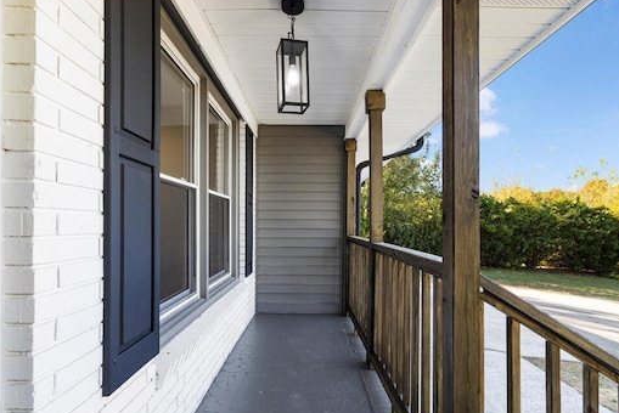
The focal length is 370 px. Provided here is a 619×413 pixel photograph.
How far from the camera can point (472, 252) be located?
1.38m

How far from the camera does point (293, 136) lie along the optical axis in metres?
5.10

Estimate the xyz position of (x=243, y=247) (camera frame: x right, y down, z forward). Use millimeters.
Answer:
(-758, 476, 4222)

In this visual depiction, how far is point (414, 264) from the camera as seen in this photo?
2.02m

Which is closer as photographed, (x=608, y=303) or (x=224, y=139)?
(x=608, y=303)

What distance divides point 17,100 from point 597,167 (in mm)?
3051

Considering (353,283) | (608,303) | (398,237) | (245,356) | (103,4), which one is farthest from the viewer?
(398,237)

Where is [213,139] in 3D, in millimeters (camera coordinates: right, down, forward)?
(-874, -608, 3374)

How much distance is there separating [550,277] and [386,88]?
6.50 feet

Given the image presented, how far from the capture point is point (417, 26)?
226cm

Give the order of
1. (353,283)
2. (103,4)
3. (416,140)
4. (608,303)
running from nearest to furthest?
(103,4) → (608,303) → (353,283) → (416,140)

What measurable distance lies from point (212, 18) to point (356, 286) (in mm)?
2968

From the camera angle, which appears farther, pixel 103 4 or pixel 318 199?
pixel 318 199

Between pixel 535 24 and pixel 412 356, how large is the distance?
2088 millimetres

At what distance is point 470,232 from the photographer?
54.4 inches

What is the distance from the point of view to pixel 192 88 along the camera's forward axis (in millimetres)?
2622

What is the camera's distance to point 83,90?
47.1 inches

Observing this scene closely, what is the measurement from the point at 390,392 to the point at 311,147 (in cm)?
346

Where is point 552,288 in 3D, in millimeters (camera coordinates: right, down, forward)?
(1320, 449, 1993)

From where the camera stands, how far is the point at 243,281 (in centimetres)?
410

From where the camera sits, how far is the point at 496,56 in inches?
108

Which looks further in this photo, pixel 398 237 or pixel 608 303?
pixel 398 237

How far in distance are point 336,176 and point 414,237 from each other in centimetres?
665
